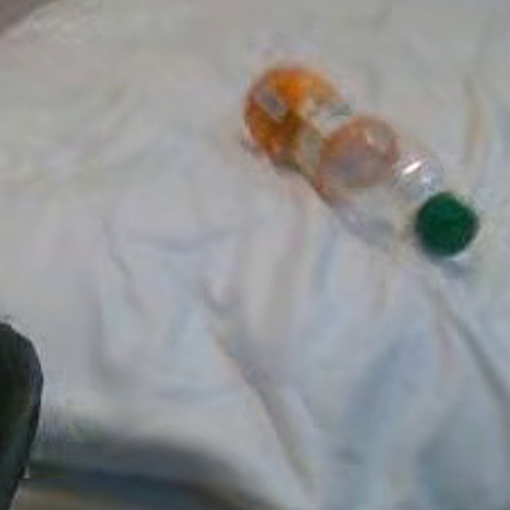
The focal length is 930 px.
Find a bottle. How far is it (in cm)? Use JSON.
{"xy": [379, 177], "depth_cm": 53.9}
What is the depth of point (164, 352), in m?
0.455
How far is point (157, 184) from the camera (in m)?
0.562
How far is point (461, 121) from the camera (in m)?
0.667
